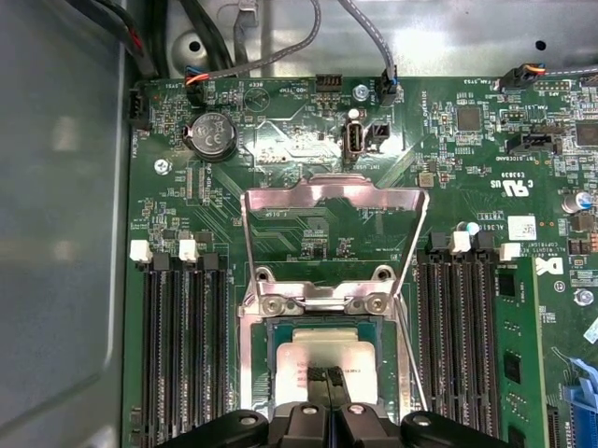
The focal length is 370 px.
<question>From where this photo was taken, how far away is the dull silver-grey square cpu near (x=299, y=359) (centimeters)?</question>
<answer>Approximately 15.9 cm</answer>
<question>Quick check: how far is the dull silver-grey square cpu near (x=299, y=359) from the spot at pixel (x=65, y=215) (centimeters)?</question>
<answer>Approximately 10.7 cm</answer>
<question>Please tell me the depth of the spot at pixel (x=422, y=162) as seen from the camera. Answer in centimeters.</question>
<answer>Approximately 17.6 cm</answer>
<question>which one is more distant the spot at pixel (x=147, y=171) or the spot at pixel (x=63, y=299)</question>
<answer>The spot at pixel (x=147, y=171)</answer>
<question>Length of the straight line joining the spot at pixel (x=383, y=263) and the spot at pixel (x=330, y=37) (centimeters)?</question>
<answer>Approximately 12.2 cm</answer>
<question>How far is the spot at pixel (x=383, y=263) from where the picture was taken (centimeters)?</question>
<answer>Approximately 17.1 cm</answer>
